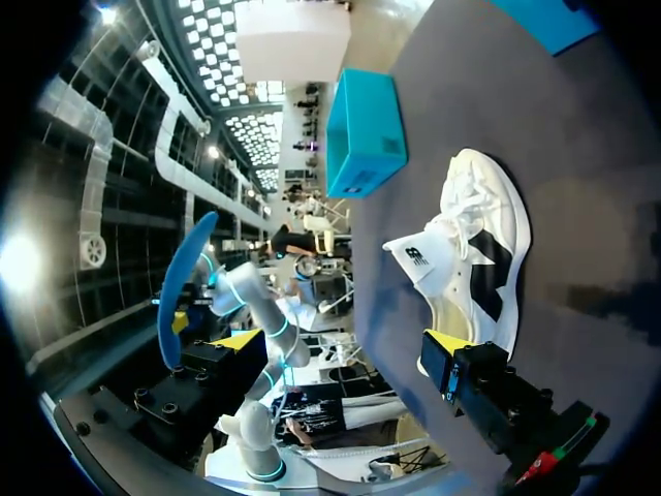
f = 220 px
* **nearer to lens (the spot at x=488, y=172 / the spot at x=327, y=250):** spot at x=488, y=172
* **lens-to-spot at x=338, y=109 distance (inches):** 24.3
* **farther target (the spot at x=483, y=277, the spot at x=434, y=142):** spot at x=434, y=142
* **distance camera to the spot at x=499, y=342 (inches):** 7.7
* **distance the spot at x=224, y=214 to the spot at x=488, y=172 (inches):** 300.9
